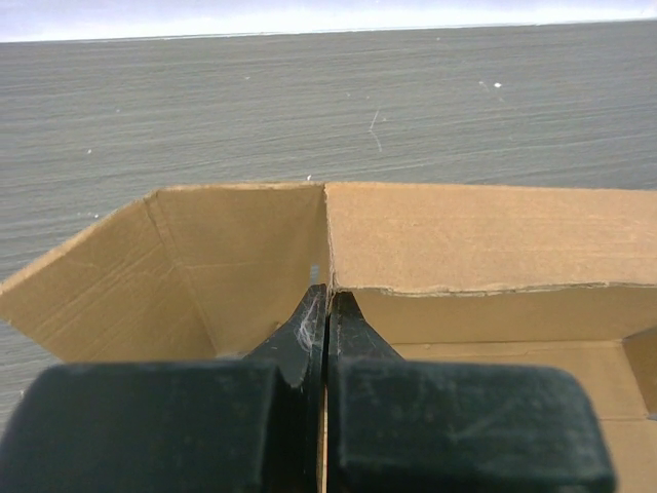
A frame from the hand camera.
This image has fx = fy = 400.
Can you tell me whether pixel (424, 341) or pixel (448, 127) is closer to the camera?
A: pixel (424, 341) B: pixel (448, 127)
A: pixel (424, 341)
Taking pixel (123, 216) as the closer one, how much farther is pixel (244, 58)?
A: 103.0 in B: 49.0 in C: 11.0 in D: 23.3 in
C: 11.0 in
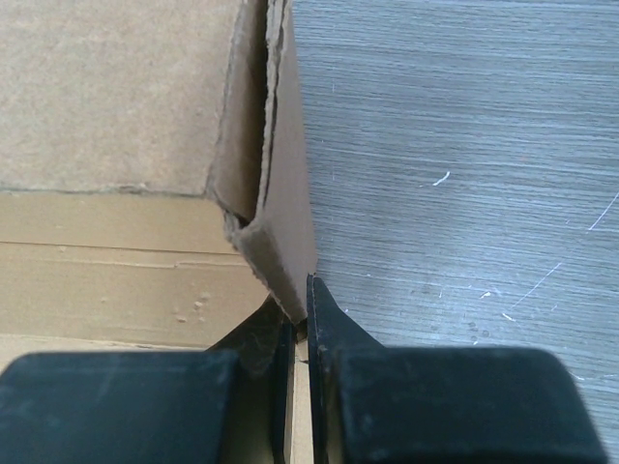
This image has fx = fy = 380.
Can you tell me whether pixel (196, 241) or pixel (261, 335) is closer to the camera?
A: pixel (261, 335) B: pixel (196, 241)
A: pixel (261, 335)
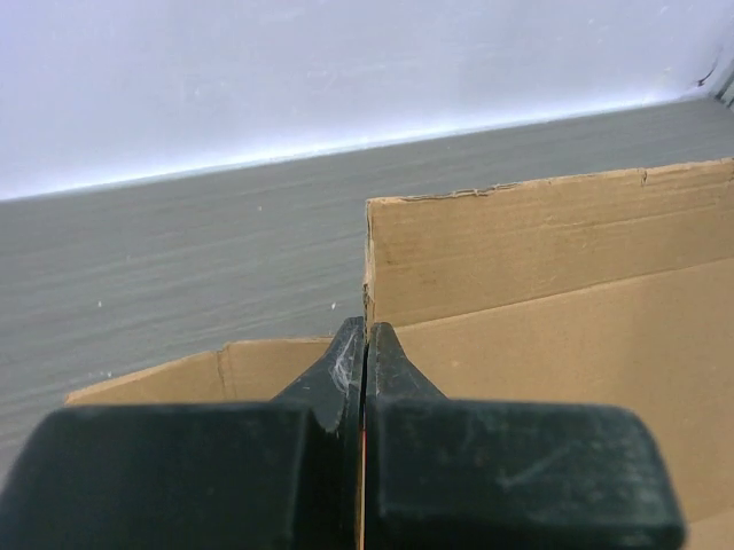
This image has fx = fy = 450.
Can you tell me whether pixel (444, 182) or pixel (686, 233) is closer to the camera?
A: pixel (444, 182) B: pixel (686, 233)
B: pixel (686, 233)
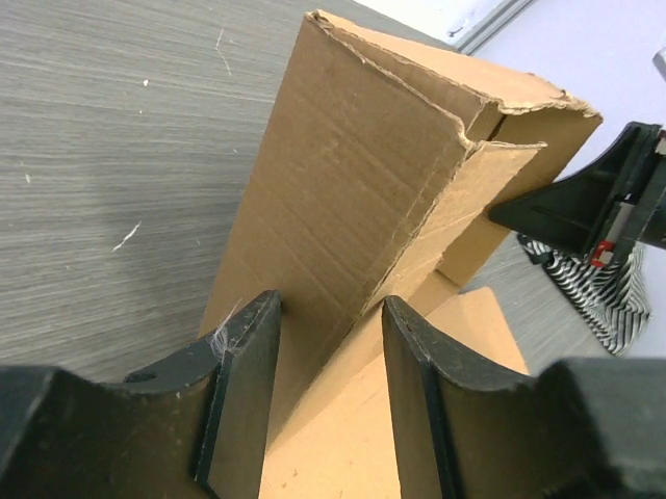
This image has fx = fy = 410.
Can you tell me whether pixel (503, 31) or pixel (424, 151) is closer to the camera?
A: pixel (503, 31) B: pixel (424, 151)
B: pixel (424, 151)
